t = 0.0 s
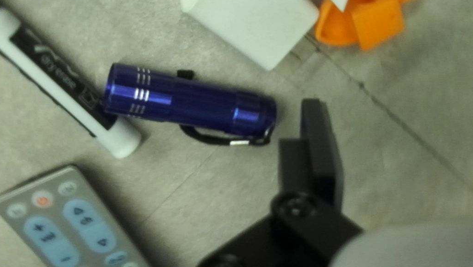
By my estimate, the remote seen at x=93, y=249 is eleven inches from the camera.
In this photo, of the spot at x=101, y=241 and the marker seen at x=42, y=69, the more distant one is the spot at x=101, y=241.
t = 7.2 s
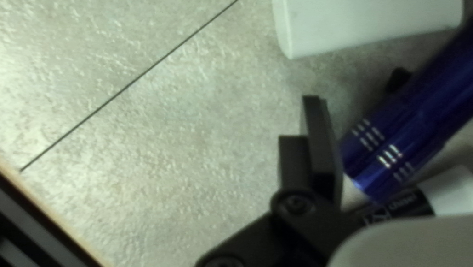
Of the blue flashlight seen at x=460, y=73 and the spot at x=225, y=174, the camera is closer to the blue flashlight seen at x=460, y=73.
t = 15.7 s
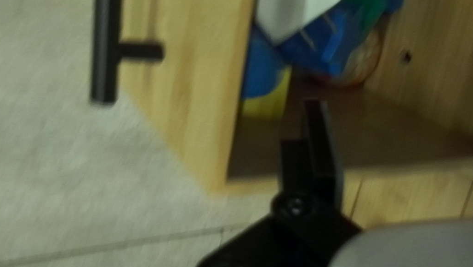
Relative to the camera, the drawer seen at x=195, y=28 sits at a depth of eight inches.
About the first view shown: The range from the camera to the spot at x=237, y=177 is twelve inches.
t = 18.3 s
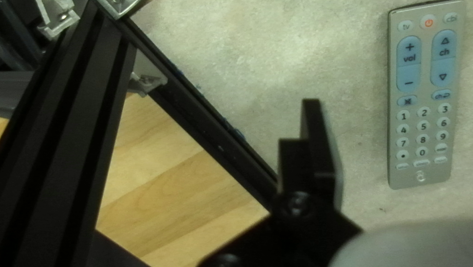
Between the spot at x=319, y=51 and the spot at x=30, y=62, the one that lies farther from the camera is the spot at x=319, y=51.
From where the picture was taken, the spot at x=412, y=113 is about thirteen inches away.
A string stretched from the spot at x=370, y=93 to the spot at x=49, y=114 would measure nine inches.
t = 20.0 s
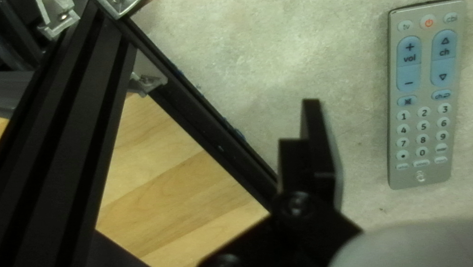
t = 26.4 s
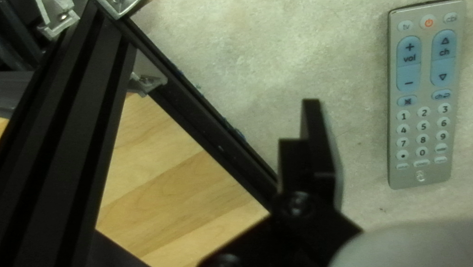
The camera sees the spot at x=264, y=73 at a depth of thirteen inches.
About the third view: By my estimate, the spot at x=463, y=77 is eleven inches from the camera.
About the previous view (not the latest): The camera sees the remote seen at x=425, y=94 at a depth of thirteen inches.
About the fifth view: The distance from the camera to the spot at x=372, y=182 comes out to sixteen inches.
